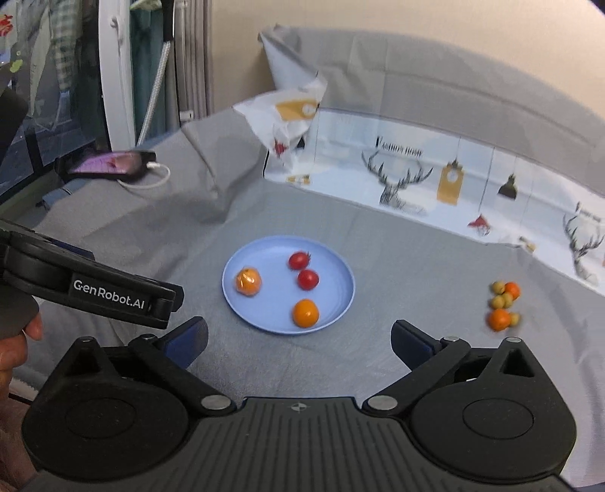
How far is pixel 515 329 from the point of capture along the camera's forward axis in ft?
1.20

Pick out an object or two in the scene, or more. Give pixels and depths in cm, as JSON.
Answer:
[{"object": "phone", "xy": [114, 164], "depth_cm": 35.6}, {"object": "tomatoes", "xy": [299, 260], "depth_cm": 44.1}, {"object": "oranges", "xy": [248, 281], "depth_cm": 38.7}, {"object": "blue plate", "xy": [272, 309], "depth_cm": 39.1}]

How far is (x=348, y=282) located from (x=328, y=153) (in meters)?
0.45

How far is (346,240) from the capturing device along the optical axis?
534mm

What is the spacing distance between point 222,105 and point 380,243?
0.90 meters

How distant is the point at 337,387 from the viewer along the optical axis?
1.020ft

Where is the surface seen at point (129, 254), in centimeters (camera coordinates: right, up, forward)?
(-23.3, -0.1, 33.6)

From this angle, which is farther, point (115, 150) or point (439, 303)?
point (115, 150)

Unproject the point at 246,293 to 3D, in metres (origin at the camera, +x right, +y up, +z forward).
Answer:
(-0.076, -0.055, 0.392)

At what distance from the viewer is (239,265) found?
43.6 cm

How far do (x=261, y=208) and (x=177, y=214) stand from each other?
0.693ft

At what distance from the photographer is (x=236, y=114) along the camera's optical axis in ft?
1.84

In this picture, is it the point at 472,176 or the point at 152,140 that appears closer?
the point at 152,140

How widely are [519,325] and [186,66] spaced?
1.14m

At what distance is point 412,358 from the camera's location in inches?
4.09

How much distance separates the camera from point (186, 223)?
0.45 meters

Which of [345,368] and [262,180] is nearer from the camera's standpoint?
[345,368]

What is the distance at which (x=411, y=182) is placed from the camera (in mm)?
685
